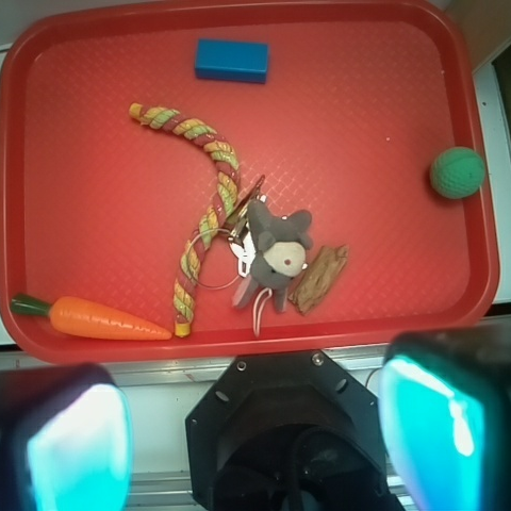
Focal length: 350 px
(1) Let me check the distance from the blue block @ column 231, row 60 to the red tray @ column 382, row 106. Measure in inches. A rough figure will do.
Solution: 6
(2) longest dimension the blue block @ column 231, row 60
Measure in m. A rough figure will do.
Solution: 0.06
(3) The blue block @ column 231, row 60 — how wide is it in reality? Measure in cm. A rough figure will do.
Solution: 4
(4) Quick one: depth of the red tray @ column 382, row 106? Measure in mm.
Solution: 313
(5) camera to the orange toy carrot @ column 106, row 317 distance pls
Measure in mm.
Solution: 282
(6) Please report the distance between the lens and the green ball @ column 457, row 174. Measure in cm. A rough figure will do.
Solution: 28
